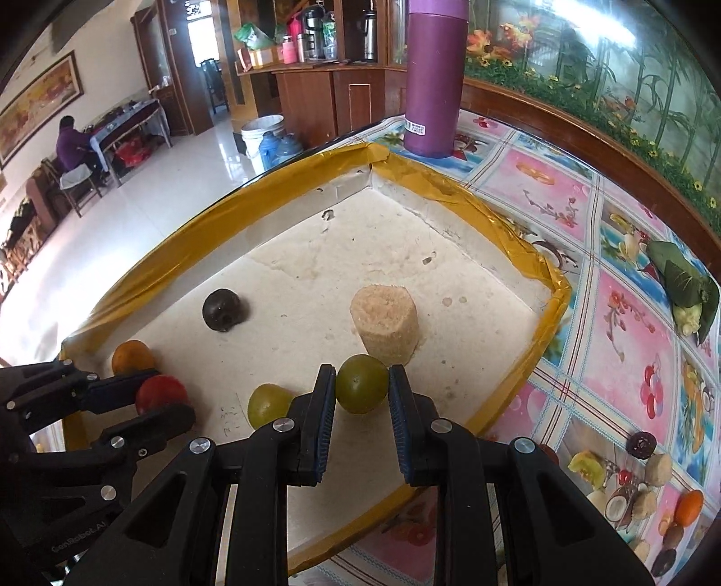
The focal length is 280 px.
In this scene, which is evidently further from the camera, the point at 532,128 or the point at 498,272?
the point at 532,128

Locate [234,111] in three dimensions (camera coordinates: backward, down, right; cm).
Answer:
(-162.4, -147.3, -96.6)

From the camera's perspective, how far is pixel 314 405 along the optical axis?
0.09m

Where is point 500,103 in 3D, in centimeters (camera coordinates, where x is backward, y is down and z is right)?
(-74.9, -75.1, 54.2)

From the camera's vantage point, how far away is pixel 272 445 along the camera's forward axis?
6.8 cm

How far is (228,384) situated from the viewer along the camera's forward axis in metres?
0.14

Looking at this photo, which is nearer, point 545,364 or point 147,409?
point 147,409

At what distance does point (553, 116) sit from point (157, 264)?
1165mm

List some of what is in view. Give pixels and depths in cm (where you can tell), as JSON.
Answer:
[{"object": "tan block", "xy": [385, 325], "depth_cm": 12.4}, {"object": "tray", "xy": [532, 257], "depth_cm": 14.0}, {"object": "tablecloth", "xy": [609, 316]}]

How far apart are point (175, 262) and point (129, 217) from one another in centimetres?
237.8

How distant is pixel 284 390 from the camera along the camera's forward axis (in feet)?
0.41

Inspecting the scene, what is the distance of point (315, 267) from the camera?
0.18 meters

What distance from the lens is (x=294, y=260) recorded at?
0.19 meters

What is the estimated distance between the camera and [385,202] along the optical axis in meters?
0.21

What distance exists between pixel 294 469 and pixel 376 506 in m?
0.04

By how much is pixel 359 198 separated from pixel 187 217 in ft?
5.83

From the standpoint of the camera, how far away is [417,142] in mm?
275

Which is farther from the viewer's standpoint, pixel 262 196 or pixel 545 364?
pixel 262 196
